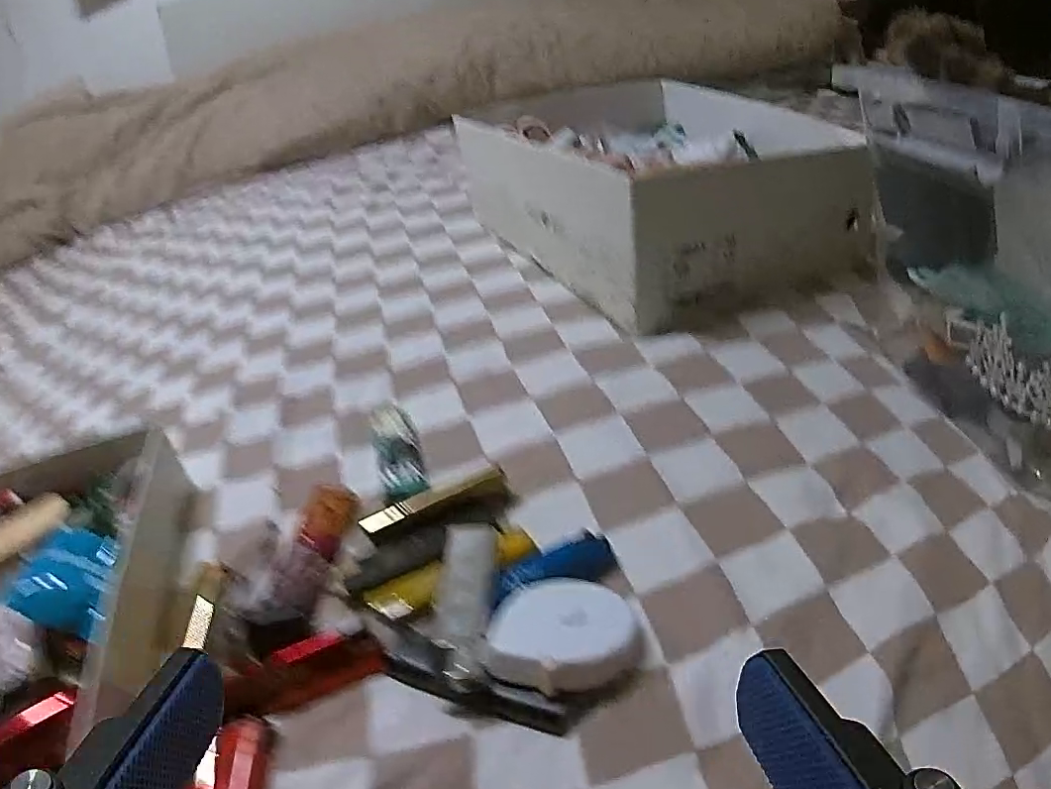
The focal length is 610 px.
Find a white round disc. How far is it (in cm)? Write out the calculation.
Pixel: (561, 633)
Endpoints: (484, 644), (643, 630)
Apparent size = sqrt((643 - 484)^2 + (644 - 630)^2) = 160 px
True size: about 5.8 cm
Depth = focal length * true size / apparent size = 610 * 5.8 / 160 = 22.1 cm
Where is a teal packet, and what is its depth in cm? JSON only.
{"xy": [397, 444], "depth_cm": 33.5}
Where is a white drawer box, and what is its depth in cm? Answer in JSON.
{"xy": [677, 234], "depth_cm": 35.1}
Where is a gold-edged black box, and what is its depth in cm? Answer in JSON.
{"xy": [431, 495], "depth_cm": 29.1}
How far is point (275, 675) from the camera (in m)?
0.229
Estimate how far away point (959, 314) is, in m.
0.276
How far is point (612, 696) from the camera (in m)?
0.213
